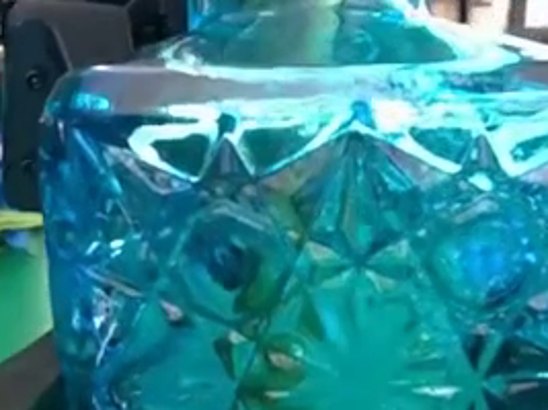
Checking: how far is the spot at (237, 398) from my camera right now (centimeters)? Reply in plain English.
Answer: About 7.0cm from the camera.
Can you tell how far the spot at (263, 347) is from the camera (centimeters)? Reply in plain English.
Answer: 6.9cm.
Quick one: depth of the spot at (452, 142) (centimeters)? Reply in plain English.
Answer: I'd estimate 6.8cm.
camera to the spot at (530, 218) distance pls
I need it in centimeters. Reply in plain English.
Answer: Depth: 6.9cm.
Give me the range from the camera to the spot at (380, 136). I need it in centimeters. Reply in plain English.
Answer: Around 6.6cm.
